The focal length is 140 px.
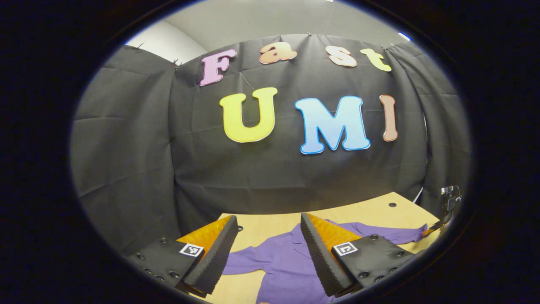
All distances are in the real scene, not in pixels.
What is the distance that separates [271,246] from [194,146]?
0.784 meters

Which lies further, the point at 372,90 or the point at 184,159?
the point at 184,159

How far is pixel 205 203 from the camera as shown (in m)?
0.808

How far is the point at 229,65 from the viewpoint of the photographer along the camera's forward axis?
28.67 inches

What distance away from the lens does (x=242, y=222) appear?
64.3 cm

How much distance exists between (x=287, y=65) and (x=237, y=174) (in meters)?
0.808

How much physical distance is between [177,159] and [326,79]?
1.152 metres

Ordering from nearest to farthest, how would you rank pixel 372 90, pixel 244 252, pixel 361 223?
pixel 244 252
pixel 361 223
pixel 372 90

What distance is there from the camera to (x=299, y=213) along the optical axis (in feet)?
2.241

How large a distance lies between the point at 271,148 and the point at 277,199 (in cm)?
32.4

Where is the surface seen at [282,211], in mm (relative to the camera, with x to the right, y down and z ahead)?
(70, 370, 711)

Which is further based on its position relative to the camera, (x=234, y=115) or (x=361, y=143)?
(x=234, y=115)

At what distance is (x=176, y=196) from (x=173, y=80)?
1.129 meters

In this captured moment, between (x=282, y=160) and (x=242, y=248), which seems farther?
(x=282, y=160)

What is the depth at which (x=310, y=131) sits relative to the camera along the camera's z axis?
644 mm

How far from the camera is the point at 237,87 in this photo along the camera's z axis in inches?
28.60

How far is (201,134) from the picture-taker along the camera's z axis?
2.547 feet

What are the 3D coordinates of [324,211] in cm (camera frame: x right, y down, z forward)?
(30.4, 36.3, 65.7)

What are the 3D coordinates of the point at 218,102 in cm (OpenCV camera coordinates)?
(-32.7, -37.0, 74.9)

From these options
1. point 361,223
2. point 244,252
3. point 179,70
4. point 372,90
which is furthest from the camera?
point 179,70

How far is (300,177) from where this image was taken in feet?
2.214

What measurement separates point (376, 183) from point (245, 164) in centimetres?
81.7

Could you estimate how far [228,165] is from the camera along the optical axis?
74.9 centimetres
